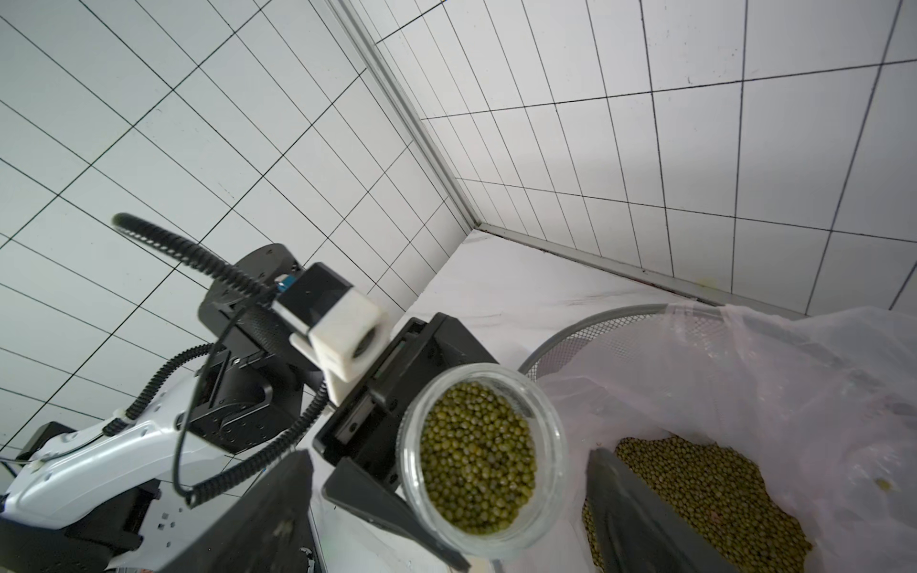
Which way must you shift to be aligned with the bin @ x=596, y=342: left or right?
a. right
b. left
a. right
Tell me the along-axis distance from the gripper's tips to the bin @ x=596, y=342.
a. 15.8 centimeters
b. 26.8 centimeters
a. 15.8 centimeters
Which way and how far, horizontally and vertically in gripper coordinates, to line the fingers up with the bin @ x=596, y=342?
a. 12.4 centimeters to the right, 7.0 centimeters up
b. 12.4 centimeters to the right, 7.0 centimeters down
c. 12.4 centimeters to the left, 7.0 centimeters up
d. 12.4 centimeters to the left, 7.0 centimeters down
b. 12.4 centimeters to the right, 7.0 centimeters down
